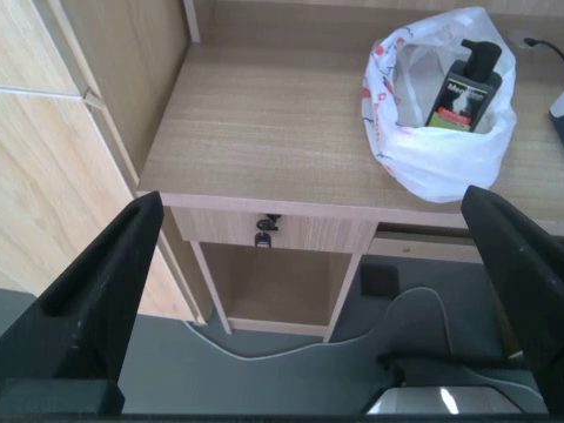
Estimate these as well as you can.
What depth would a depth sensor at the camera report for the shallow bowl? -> I can't find the shallow bowl in this picture.
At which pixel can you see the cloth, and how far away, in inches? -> I can't spot any cloth.
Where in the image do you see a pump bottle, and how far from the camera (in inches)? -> (464, 87), 18.9 inches
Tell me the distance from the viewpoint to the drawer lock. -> Close to 20.9 inches.
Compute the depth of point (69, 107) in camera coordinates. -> 17.3 inches.
